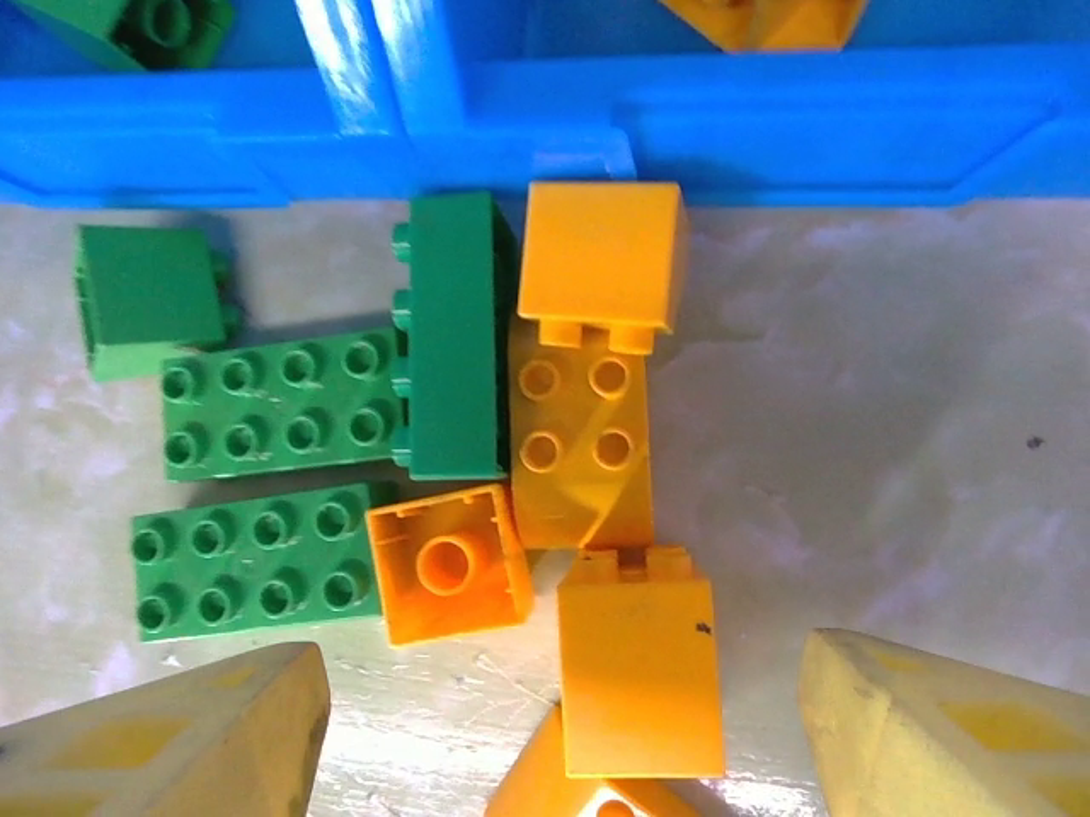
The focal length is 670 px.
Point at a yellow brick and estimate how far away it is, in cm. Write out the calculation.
Location: (607, 245)
Edge pixels: (598, 326), (612, 182)
Span in pixels = √((612 - 598)² + (326 - 182)²) = 145 px
Actual span ≈ 3.0 cm
Distance from the camera = focal length × actual span / span in pixels = 670 × 3.0 / 145 = 13.9 cm
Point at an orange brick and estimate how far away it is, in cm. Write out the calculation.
Location: (452, 571)
Edge pixels: (378, 577), (522, 550)
Span in pixels = √((522 - 378)² + (577 - 550)²) = 147 px
Actual span ≈ 3.3 cm
Distance from the camera = focal length × actual span / span in pixels = 670 × 3.3 / 147 = 15.0 cm
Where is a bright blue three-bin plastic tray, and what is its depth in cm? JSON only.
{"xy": [951, 102], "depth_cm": 11.3}
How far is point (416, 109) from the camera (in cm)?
12.1
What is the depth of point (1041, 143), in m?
0.120
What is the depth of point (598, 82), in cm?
12.0
